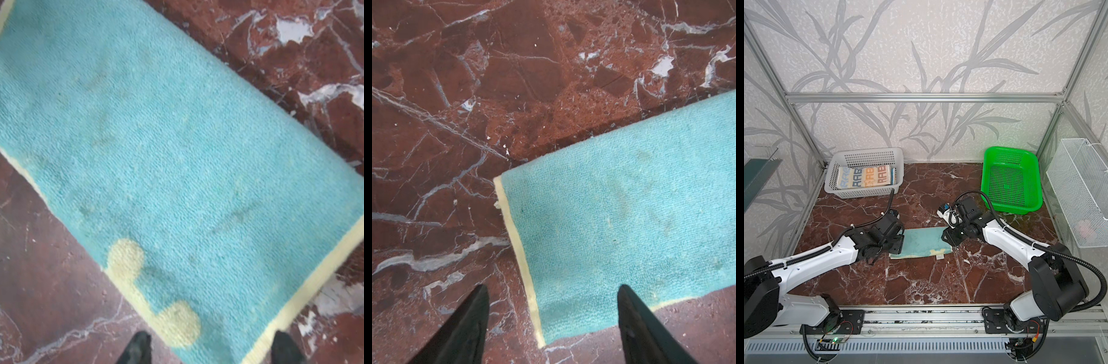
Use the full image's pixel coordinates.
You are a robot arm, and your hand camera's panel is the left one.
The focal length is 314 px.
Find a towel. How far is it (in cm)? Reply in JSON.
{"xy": [160, 175], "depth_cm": 17.6}
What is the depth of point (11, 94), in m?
0.20
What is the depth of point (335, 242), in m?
0.14
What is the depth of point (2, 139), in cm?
19.9
